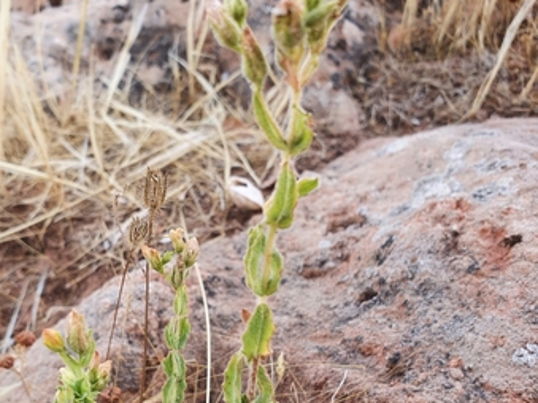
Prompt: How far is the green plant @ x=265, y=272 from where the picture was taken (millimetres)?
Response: approx. 390 mm

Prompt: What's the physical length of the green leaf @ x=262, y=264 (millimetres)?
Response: approx. 22 mm

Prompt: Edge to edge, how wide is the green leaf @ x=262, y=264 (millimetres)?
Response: approx. 12 mm

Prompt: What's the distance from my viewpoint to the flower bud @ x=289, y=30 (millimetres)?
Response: approx. 355 mm

